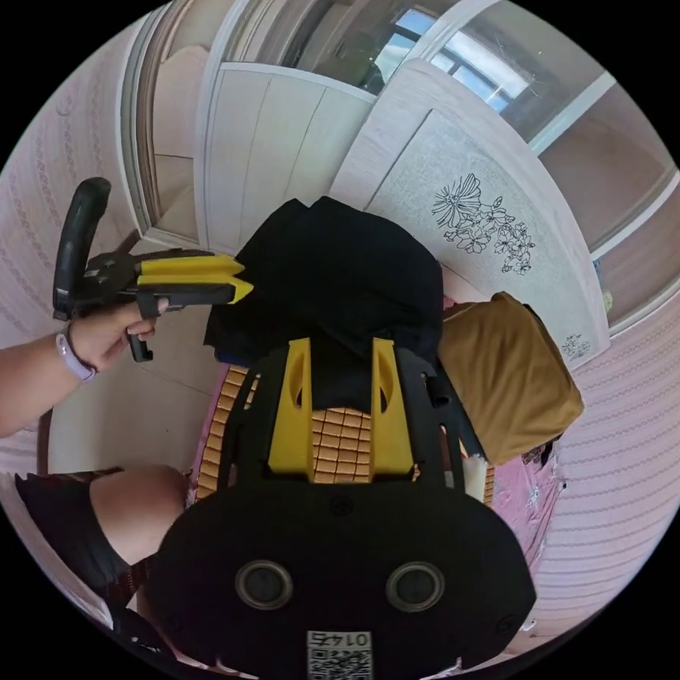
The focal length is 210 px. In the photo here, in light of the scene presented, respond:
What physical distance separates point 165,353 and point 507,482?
1564 millimetres

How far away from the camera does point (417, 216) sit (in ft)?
1.665

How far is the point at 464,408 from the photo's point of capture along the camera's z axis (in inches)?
13.76

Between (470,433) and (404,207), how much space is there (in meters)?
0.577

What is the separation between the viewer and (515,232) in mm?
452

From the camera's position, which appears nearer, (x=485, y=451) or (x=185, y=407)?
(x=485, y=451)

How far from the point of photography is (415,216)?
509mm

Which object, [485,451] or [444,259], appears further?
[444,259]

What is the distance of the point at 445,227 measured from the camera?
20.20 inches

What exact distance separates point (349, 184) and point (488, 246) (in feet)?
1.504

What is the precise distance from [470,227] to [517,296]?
36.9 centimetres

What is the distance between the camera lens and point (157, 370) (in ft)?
2.622

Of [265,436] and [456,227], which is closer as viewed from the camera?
[265,436]

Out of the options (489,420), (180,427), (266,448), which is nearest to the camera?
(266,448)

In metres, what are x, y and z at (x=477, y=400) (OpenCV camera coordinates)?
(0.259, 0.113, 0.337)

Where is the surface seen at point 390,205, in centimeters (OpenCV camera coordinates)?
(13.7, -36.9, 50.1)

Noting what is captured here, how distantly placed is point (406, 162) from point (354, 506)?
2.030 ft

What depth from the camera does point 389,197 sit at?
0.483 m

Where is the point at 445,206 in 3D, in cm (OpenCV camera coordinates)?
(28.8, -36.5, 46.4)

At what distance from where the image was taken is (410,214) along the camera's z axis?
50.8cm

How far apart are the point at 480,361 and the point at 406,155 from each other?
0.503 m

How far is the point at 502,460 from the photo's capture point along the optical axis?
323mm

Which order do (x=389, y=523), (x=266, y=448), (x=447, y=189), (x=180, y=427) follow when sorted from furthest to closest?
(x=180, y=427), (x=447, y=189), (x=266, y=448), (x=389, y=523)
